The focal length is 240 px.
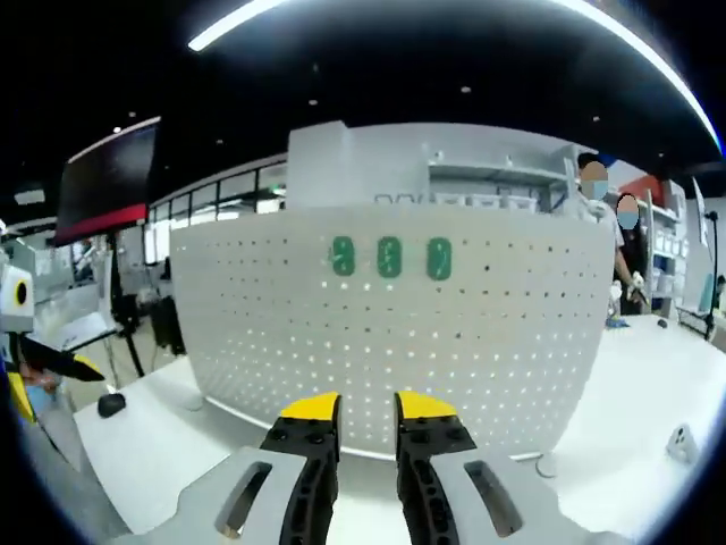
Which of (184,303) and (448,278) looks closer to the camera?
(448,278)

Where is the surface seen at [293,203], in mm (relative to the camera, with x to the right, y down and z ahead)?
(-901, -935, 2710)

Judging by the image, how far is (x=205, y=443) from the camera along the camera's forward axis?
0.279m

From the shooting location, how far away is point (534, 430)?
0.790 feet

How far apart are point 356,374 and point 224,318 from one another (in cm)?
22.5

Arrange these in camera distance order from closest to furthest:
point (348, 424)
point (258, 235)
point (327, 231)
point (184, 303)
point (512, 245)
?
point (512, 245) → point (327, 231) → point (258, 235) → point (348, 424) → point (184, 303)

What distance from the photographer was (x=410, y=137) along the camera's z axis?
2462mm

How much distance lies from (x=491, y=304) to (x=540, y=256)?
7.9 cm

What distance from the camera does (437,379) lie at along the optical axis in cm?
26.2

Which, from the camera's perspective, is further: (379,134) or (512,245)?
(379,134)

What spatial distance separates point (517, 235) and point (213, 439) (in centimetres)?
55.2

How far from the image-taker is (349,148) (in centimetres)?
262.2

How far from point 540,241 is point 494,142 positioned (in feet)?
9.393

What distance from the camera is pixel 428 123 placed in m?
2.374

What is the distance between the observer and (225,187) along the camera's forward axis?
371.2cm

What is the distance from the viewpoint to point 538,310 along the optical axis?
8.68 inches

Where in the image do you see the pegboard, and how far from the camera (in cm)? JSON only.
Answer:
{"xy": [397, 341], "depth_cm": 26.5}

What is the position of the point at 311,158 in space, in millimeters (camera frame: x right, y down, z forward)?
(-682, -1484, 2586)
